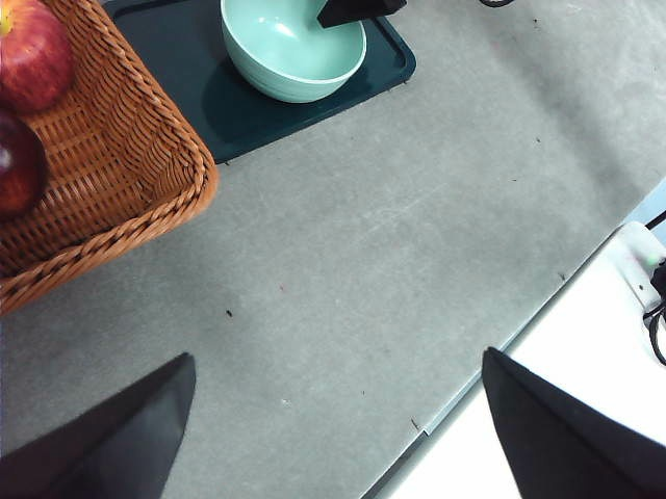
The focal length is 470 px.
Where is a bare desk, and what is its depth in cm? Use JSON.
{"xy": [395, 261], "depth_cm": 40.1}
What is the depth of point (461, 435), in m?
0.363
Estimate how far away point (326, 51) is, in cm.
43.5
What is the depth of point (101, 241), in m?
0.258
